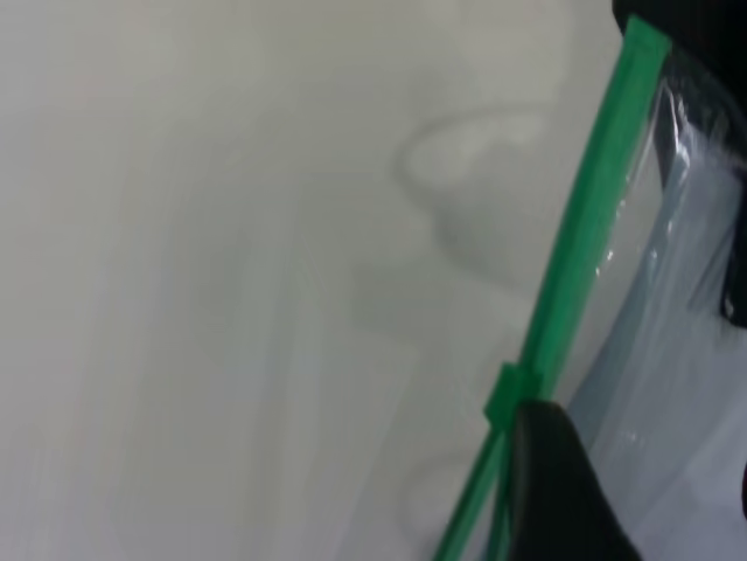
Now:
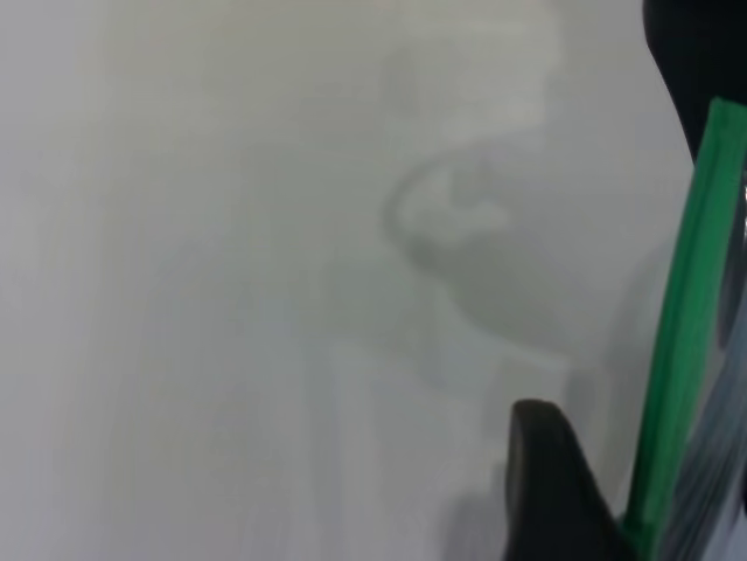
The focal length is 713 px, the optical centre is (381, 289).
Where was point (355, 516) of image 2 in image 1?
[380, 524]
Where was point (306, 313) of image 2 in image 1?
[347, 336]
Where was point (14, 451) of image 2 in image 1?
[70, 439]
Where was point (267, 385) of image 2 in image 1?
[308, 398]
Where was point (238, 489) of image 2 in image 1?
[275, 490]
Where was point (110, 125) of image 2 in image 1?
[178, 147]
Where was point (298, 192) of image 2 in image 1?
[347, 224]
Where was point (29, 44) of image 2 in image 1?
[107, 66]
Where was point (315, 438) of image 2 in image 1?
[348, 451]
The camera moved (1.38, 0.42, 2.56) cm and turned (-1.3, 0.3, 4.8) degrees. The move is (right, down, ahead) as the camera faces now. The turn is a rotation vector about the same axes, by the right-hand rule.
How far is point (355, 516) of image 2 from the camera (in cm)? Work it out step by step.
Match in image 1: (380, 524)
Lens distortion: small
Without the rotation = (380, 524) rotated by (1.3, -0.3, -4.8) degrees = (395, 506)
Shift in x = 395 - 355 = 40 px
Pixels from centre = 395 - 381 = 14 px
Depth = (focal length · move right - pixels from centre · move ahead) / shift = (713 · 1.38 - 14 · 2.56) / 40 = (983.94 - 35.84) / 40 = 948.1 / 40 = 23.7 cm
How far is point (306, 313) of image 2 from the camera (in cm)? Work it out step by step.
Match in image 1: (347, 336)
Lens distortion: small
Without the rotation = (347, 336) rotated by (1.3, -0.3, -4.8) degrees = (347, 323)
Shift in x = 347 - 306 = 41 px
Pixels from centre = 347 - 381 = -34 px
Depth = (focal length · move right - pixels from centre · move ahead) / shift = (713 · 1.38 - (-34) · 2.56) / 41 = (983.94 - (-87.04)) / 41 = 1070.98 / 41 = 26.1 cm
